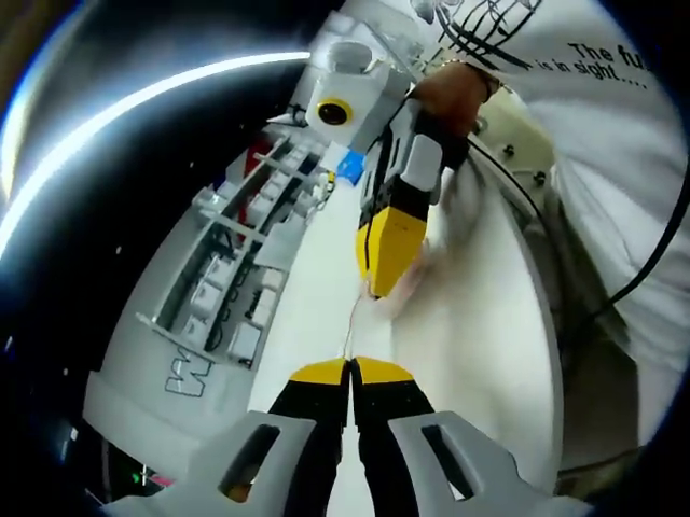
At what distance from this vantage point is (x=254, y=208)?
10.878ft

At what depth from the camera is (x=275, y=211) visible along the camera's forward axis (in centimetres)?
402.4

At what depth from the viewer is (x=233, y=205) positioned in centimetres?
333.8

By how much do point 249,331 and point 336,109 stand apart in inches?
118.46

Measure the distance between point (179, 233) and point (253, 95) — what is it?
3296 millimetres

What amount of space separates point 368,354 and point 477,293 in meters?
0.129

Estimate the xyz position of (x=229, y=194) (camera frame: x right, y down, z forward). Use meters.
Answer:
(-2.032, -1.103, 3.365)

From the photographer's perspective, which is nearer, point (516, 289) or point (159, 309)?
point (516, 289)

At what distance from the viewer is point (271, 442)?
48 millimetres

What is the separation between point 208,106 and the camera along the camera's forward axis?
265.2 cm

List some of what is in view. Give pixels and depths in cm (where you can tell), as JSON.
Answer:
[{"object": "clear resealable bag", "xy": [355, 323]}, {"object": "black cable", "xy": [653, 260]}, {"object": "white table", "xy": [474, 323], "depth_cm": 12.0}]

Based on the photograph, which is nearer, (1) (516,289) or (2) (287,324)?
(1) (516,289)

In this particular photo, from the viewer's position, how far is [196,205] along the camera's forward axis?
116.09 inches

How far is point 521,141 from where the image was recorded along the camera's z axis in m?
0.902

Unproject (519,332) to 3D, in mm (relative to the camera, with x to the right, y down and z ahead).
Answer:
(86, 37, 89)

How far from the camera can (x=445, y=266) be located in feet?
0.553

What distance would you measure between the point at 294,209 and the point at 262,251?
266.6cm

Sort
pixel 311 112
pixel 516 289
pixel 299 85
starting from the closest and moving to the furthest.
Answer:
1. pixel 516 289
2. pixel 311 112
3. pixel 299 85
